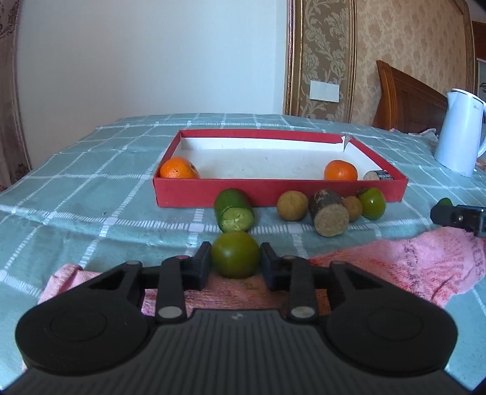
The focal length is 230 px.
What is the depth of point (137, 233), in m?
0.187
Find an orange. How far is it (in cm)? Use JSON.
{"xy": [341, 170], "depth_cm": 25.6}
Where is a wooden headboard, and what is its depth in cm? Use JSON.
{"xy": [410, 107], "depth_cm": 104.5}
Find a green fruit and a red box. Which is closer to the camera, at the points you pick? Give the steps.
Green fruit: pixel (235, 251), depth ≈ 13.3 cm
Red box: pixel (200, 192), depth ≈ 21.4 cm
Comparison: 13.3 < 21.4
Answer: green fruit
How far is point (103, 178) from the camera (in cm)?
28.1
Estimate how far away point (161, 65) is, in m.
0.767
